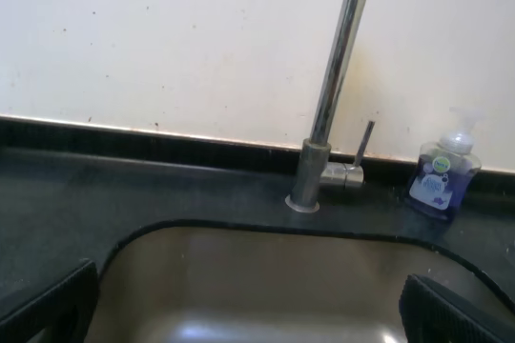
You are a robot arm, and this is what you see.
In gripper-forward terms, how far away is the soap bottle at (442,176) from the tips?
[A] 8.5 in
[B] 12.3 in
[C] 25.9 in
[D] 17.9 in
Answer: B
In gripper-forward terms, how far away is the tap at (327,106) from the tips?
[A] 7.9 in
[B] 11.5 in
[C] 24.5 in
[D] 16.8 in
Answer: B
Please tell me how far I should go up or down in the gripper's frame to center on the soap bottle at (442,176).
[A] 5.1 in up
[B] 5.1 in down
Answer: B
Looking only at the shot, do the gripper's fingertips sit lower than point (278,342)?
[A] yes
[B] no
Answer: B
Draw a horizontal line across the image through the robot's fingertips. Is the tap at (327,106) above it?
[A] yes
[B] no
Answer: A
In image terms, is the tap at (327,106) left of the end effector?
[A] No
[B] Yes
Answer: A
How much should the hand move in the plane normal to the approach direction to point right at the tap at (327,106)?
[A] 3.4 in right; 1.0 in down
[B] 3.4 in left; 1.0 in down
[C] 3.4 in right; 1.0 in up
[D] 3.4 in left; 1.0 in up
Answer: A
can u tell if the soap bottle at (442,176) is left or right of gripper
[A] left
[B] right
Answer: B
